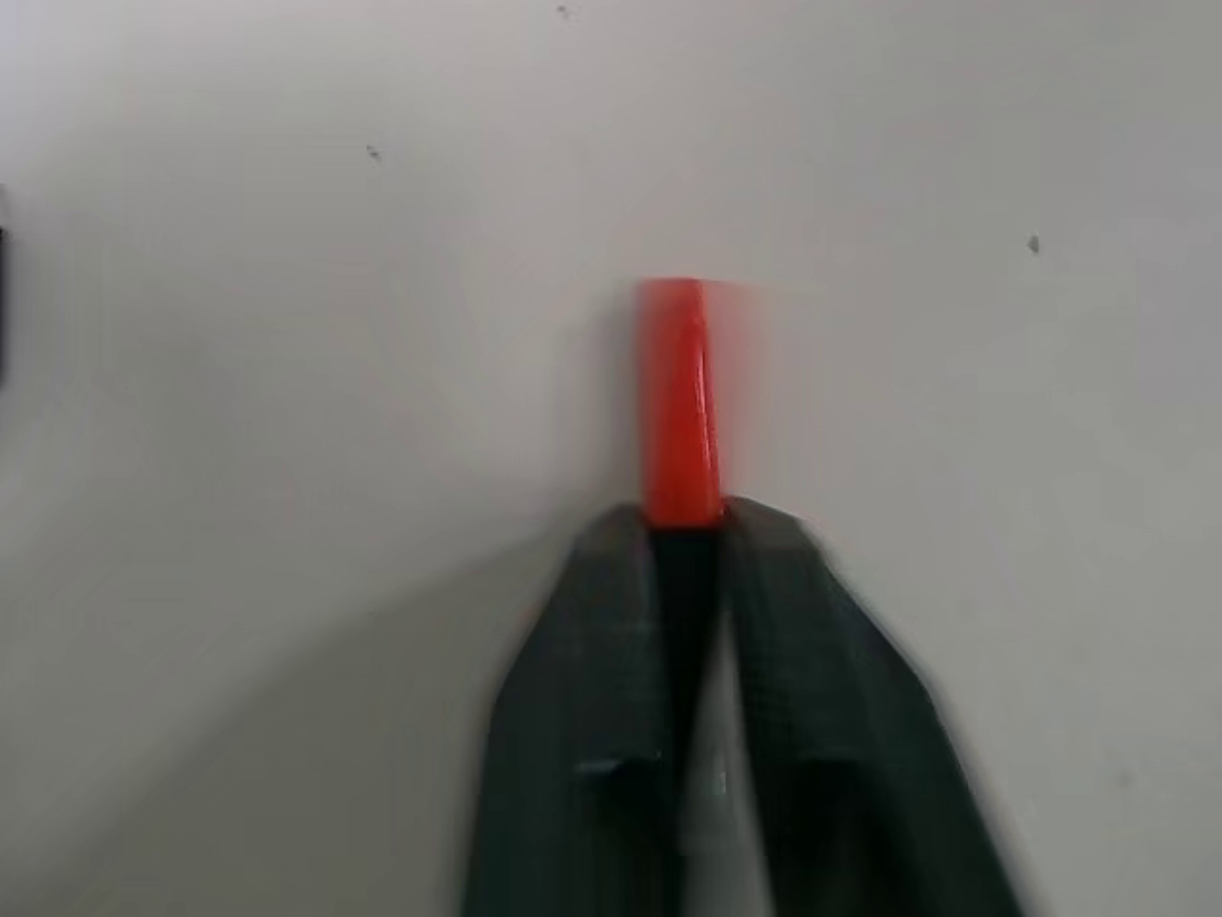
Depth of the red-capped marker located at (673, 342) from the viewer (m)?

0.098 m

